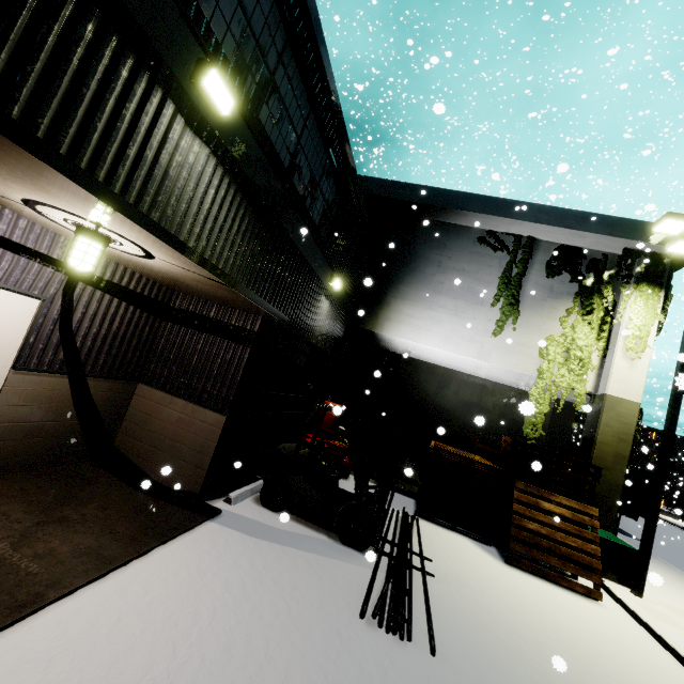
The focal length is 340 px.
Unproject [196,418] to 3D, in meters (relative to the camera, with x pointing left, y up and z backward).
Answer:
(2.65, -1.39, -6.21)

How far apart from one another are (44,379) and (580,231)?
14.5 m

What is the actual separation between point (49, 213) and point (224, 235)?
184cm

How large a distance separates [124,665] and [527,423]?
38.6 feet

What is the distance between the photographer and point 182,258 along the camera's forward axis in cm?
355

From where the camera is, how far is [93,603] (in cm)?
327

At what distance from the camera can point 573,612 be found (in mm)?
6520

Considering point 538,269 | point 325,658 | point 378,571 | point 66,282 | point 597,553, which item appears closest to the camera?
point 325,658

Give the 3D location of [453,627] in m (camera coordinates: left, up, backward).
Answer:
(-1.56, -3.99, -4.77)

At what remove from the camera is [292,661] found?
132 inches

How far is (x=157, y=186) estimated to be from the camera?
11.5ft

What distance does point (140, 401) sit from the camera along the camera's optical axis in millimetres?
6508

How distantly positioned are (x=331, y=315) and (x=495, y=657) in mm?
7961

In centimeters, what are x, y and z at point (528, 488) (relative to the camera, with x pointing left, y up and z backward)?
(-477, -376, -874)

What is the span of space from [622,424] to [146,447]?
13.0 metres

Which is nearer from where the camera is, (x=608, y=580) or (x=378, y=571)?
(x=378, y=571)

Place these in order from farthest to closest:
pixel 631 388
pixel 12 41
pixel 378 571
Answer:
pixel 631 388 > pixel 378 571 > pixel 12 41

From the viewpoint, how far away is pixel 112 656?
2830 millimetres

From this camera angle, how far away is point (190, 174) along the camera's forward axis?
3863 mm

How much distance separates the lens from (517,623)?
546 centimetres

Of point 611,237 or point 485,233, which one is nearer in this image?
point 611,237

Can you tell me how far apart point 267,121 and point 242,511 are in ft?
21.3

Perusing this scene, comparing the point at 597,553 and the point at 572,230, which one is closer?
the point at 597,553
